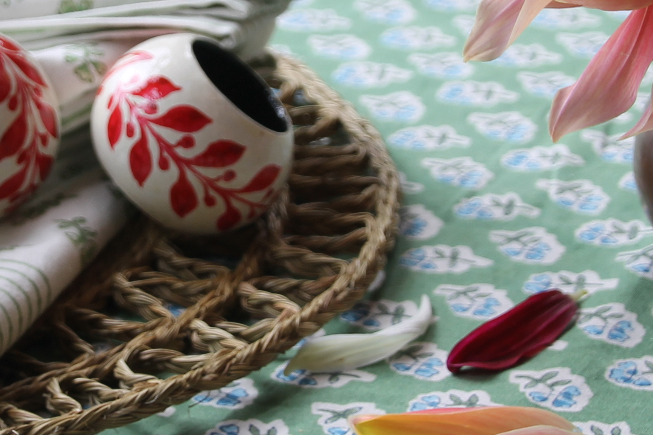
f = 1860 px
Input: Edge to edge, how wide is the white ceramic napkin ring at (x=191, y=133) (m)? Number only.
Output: 0.052
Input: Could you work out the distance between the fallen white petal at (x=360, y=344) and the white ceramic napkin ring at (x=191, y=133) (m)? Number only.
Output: 0.068
